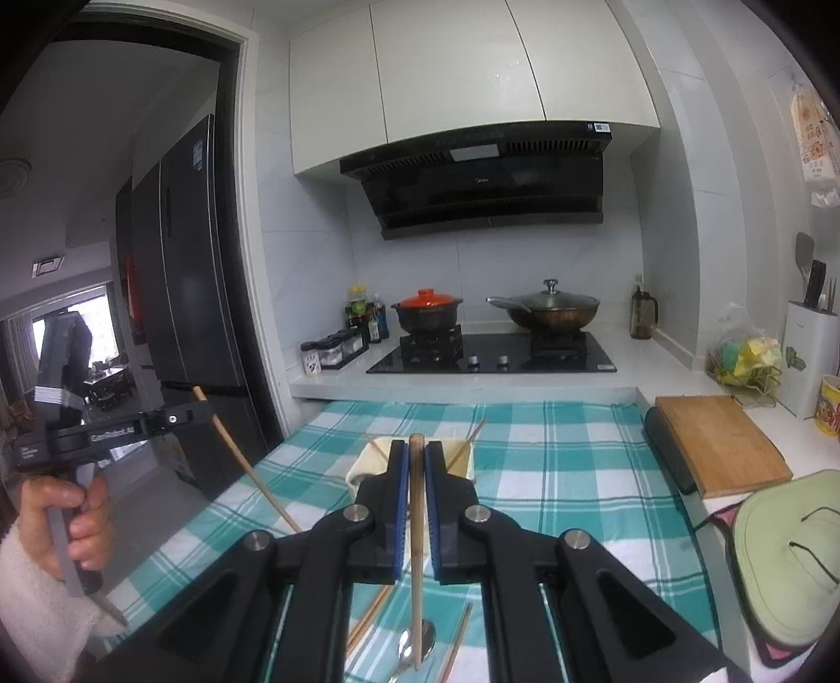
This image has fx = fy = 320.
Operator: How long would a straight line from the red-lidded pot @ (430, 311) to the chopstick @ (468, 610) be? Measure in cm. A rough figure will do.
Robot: ~86 centimeters.
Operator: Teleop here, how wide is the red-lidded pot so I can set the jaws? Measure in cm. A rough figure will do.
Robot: ~20 centimeters.
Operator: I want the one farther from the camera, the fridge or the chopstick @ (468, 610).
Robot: The fridge.
